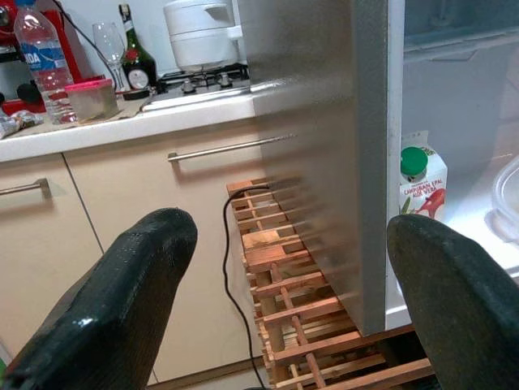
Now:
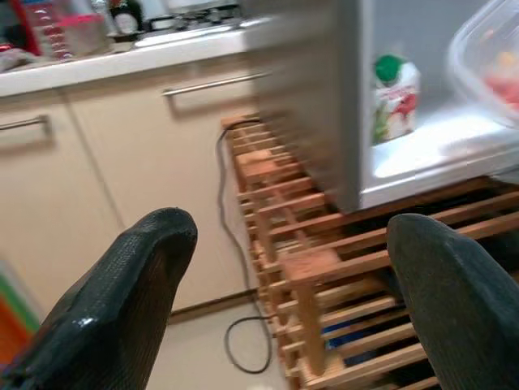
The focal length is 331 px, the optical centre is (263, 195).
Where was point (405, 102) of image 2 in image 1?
[431, 199]
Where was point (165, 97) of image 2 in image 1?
[170, 161]
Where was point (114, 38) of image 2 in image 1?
[124, 96]
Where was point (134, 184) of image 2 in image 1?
hidden
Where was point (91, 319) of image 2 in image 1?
on the gripper
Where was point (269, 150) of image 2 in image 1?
[277, 231]
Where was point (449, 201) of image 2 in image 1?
hidden
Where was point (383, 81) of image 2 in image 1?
[407, 176]
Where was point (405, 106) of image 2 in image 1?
[431, 203]
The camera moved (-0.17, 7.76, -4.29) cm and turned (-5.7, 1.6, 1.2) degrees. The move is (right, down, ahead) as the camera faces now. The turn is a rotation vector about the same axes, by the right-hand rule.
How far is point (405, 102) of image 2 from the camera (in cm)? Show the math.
In image 1: (431, 199)
Lens distortion: small
Corrected for the turn = (431, 199) rotated by (5.7, -1.6, -1.2) degrees = (420, 163)
Shift in y = 163 - 102 = 61 px
Pixels from centre = 163 - 195 = -32 px
Depth = (focal length * move down - pixels from centre * move ahead) / shift = (331 * 7.76 - (-32) * (-4.29)) / 61 = (2568.56 - 137.28) / 61 = 2431.28 / 61 = 39.9 cm
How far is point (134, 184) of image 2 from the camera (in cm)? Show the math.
In image 1: hidden, so can't triangulate
Depth ~ 76.7 cm
